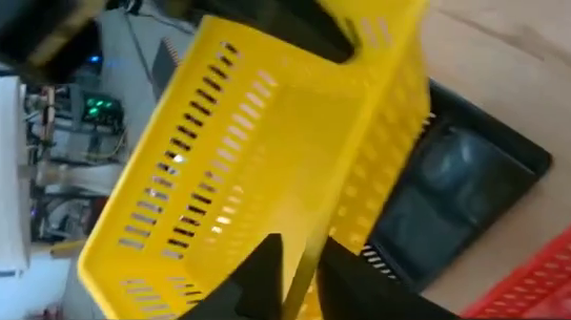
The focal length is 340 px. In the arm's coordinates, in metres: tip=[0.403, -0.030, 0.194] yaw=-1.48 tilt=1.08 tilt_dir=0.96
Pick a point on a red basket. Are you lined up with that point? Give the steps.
Red basket: at (554, 289)
Spot straight below the gripper: (533, 265)
Offset right in the image ≈ 0.011 m
Offset up in the image ≈ -0.014 m
Image right, in the arm's axes = (cos(yaw), sin(yaw)) = (cos(-1.48), sin(-1.48)) = (0.091, -0.996)
Image up, in the arm's axes = (-sin(yaw), cos(yaw)) = (0.996, 0.091)
Move = offset right × image right + offset up × image up = 0.011 × (0.091, -0.996) + (-0.014) × (0.996, 0.091) = (-0.013, -0.012) m
Goal = tip + move = (0.403, -0.030) + (-0.013, -0.012) = (0.390, -0.042) m
Length of the move = √((-0.013)² + (-0.012)²) = 0.018 m
Lined up (within 0.02 m)? 0.018 < 0.02, so yes
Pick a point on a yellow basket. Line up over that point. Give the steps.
Yellow basket: at (283, 131)
Spot straight below the gripper: (533, 265)
Offset right in the image ≈ -0.060 m
Offset up in the image ≈ 0.075 m
Image right, in the arm's axes = (cos(yaw), sin(yaw)) = (cos(-1.48), sin(-1.48)) = (0.091, -0.996)
Image up, in the arm's axes = (-sin(yaw), cos(yaw)) = (0.996, 0.091)
Move = offset right × image right + offset up × image up = -0.060 × (0.091, -0.996) + 0.075 × (0.996, 0.091) = (0.069, 0.067) m
Goal = tip + move = (0.403, -0.030) + (0.069, 0.067) = (0.472, 0.037) m
Length of the move = √(0.069² + 0.067²) = 0.096 m
Lined up to begin with (within 0.02 m)? 0.096 ≥ 0.02, so no
